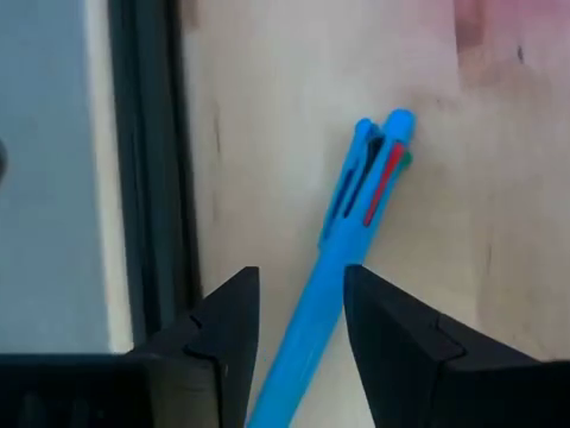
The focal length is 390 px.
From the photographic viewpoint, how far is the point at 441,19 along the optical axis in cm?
11.7

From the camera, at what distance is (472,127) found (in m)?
0.116

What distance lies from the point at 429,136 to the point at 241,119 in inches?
2.46

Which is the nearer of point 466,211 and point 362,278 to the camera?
point 362,278

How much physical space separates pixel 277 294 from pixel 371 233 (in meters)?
0.039

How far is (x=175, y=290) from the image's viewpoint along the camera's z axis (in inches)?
5.23

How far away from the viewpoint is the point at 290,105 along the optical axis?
13.1 centimetres

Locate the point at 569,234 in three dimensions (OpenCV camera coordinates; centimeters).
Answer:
(8.0, 0.6, 11.1)

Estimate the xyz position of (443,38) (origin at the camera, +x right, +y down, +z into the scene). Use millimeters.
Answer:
(48, -53, 118)

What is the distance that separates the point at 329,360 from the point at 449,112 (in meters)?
0.088

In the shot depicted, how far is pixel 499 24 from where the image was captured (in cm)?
11.3

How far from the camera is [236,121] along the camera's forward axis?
0.447 feet

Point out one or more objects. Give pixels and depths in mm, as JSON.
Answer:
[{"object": "blue pen", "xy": [354, 226], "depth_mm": 120}]

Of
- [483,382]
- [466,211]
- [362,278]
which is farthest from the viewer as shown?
[466,211]

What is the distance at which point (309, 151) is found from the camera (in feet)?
0.426

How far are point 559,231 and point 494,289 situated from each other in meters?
0.024

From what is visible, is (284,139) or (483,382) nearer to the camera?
(483,382)

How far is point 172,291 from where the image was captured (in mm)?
132
